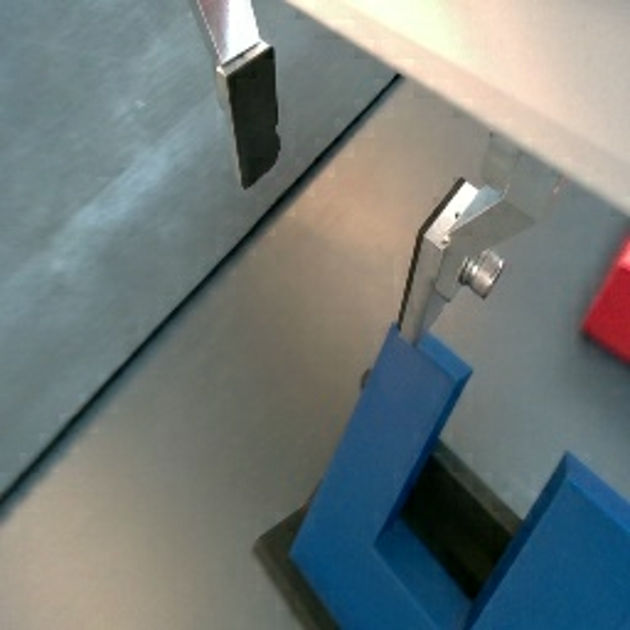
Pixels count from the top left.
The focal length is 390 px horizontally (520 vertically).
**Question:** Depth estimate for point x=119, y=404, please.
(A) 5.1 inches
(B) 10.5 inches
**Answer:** B

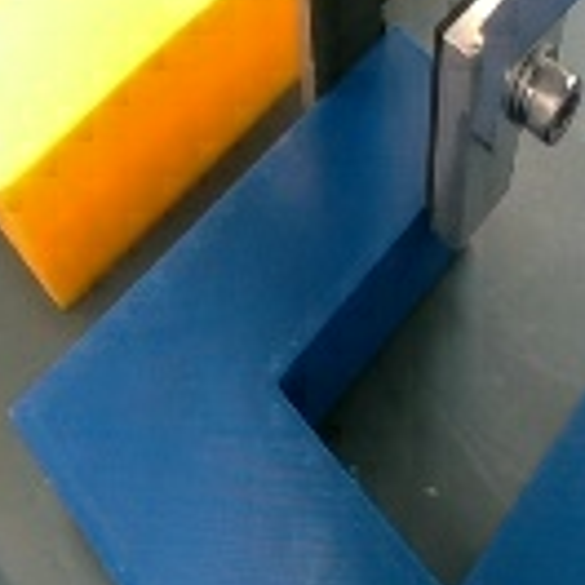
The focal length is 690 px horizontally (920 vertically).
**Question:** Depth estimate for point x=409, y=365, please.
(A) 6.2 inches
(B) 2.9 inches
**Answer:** A

